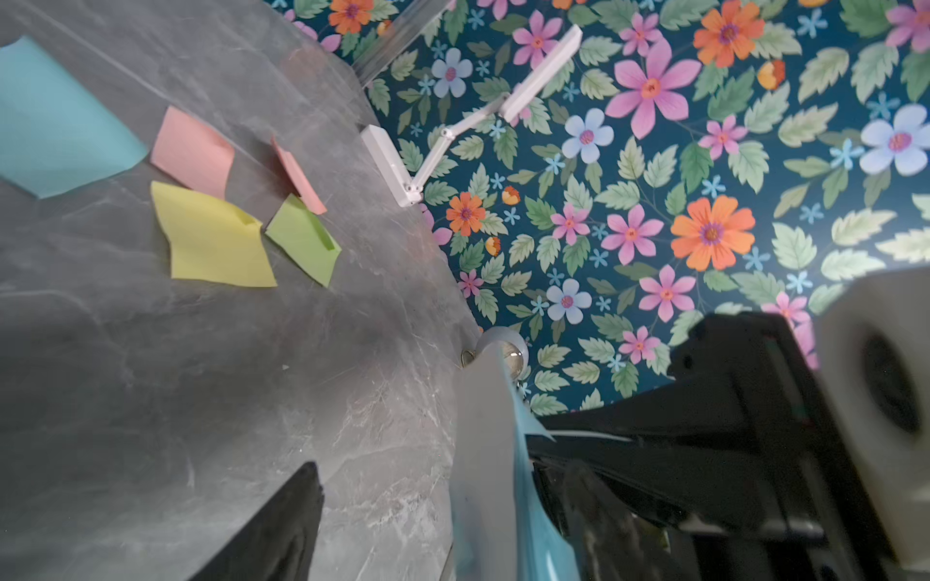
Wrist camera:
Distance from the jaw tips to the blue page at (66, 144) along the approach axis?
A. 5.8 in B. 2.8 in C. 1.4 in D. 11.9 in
A
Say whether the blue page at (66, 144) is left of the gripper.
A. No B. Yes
B
